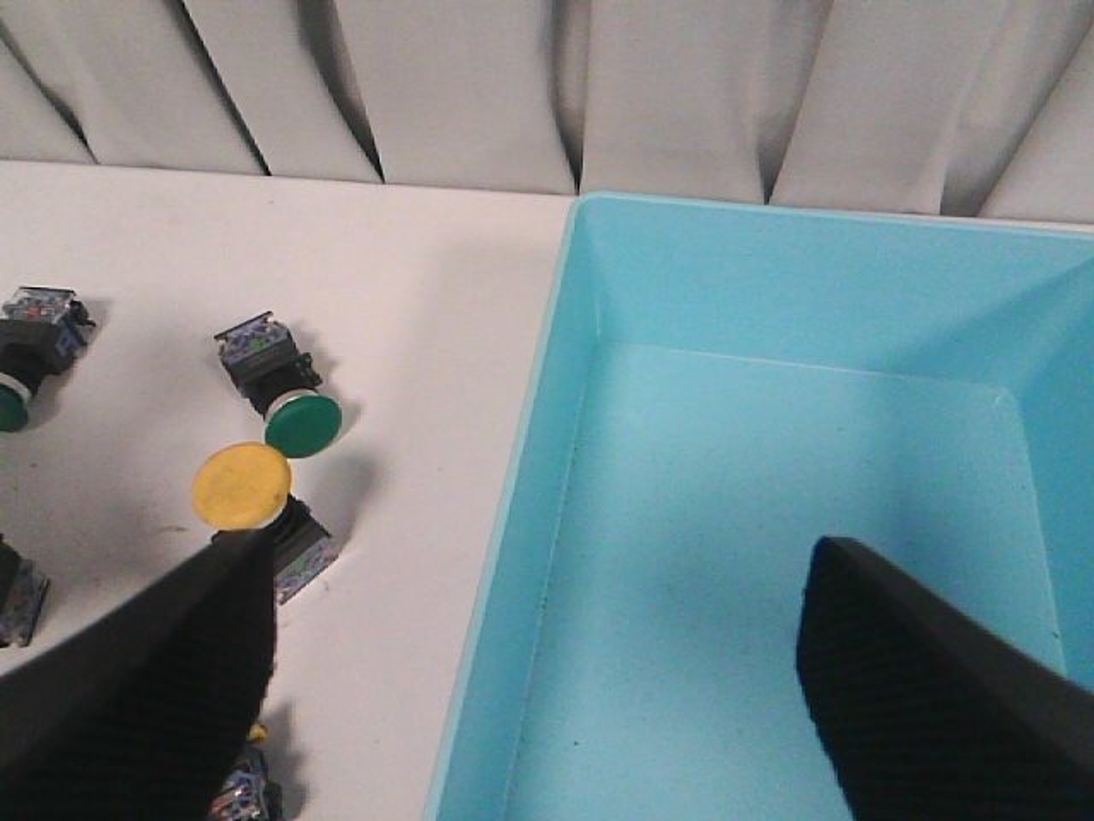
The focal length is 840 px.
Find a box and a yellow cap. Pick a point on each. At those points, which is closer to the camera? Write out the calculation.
Box: pixel (764, 380), depth ≈ 44.4 cm
Yellow cap: pixel (241, 486), depth ≈ 33.6 cm
Depths: 33.6 < 44.4
Closer to the camera: yellow cap
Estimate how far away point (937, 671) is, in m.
0.085
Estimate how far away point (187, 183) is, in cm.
55.9
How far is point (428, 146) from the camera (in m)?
0.513
